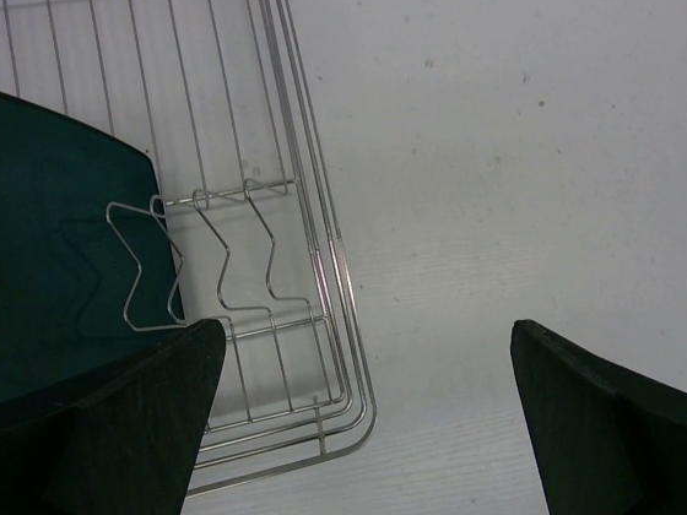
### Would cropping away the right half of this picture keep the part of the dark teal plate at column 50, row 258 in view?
yes

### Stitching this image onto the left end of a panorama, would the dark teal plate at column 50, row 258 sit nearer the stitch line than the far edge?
no

